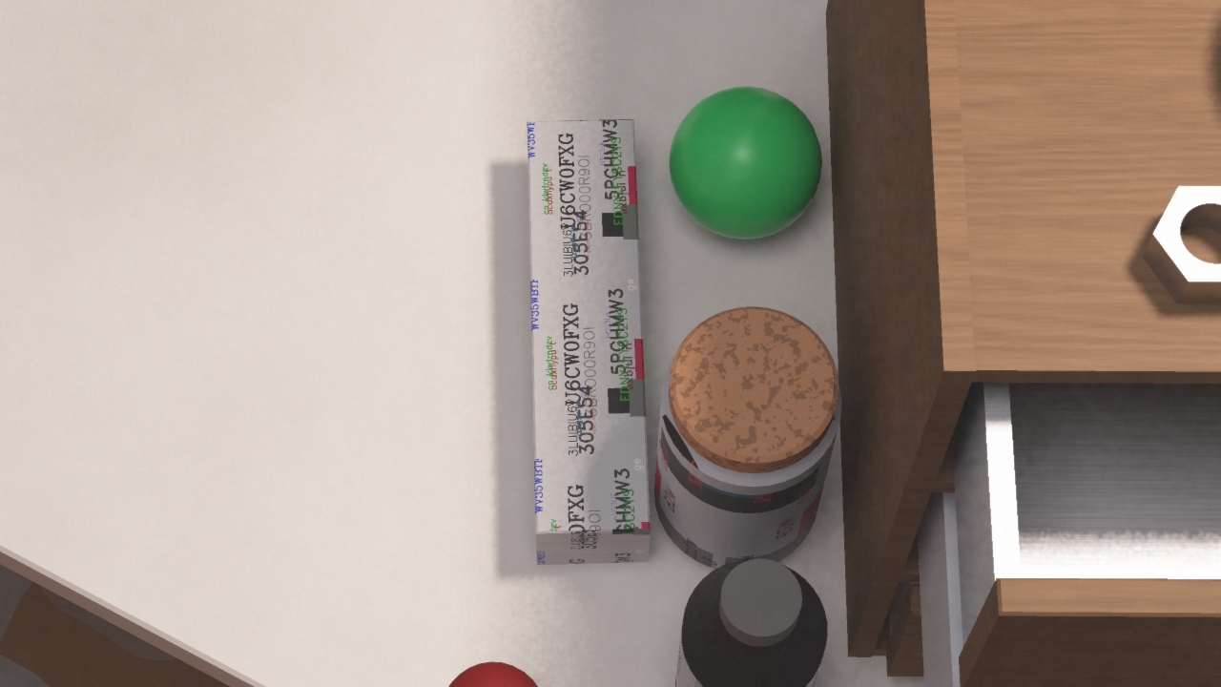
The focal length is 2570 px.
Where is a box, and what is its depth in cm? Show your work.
Position in the image: (587, 343)
Edges: (583, 120), (593, 562)
Apparent span = sqrt((593 - 583)^2 + (562 - 120)^2) = 442 px
True span: about 19.4 cm
Depth = focal length * true span / apparent span = 2570 * 19.4 / 442 = 112.8 cm
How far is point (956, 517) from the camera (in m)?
0.87
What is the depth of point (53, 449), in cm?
110.2
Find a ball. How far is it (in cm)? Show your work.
Position in the image: (745, 162)
Edges: (734, 238), (756, 87)
Apparent span = sqrt((756 - 734)^2 + (238 - 87)^2) = 153 px
True span: about 6.6 cm
Depth = focal length * true span / apparent span = 2570 * 6.6 / 153 = 110.9 cm
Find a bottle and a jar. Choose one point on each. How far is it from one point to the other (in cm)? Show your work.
Bottle: at (752, 629), depth: about 94.3 cm
Jar: at (745, 436), depth: about 96.8 cm
Offset across the image: about 7.0 cm
Depth offset = 96.8 - 94.3 = 2.5 cm
Total distance = sqrt(offset across the image^2 + depth offset^2) = sqrt(7.0^2 + 2.5^2) = 7.4 cm
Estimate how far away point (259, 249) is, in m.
1.14
